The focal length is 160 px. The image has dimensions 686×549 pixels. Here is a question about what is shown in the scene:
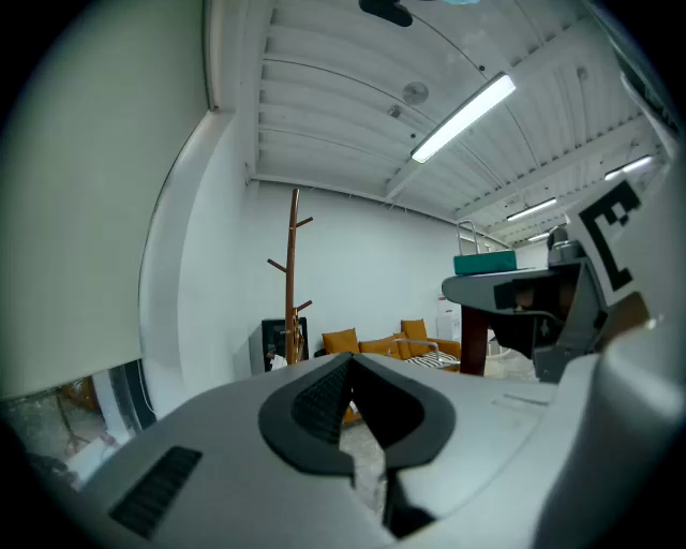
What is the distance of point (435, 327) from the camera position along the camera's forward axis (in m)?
2.42

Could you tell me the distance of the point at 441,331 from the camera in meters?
2.37

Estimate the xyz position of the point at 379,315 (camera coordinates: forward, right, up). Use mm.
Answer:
(2095, 459, -556)

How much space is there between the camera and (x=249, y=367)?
1386 mm

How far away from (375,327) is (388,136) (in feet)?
7.67

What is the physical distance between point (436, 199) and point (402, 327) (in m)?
2.41

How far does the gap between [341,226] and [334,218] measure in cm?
15.3

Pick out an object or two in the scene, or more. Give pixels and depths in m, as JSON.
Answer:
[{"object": "thin pole", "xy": [292, 268], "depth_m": 0.669}]

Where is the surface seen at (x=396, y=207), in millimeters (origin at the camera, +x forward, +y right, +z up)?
(2658, 885, 1167)

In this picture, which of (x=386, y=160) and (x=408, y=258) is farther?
(x=408, y=258)

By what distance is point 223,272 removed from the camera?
1208 millimetres

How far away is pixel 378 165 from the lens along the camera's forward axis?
1.95 meters

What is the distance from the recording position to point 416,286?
2427 mm

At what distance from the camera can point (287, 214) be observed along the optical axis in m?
1.95

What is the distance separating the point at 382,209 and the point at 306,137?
60.88 inches

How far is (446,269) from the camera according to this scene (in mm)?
2803

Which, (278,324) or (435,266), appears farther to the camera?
(435,266)

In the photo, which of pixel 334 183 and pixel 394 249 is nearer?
pixel 334 183
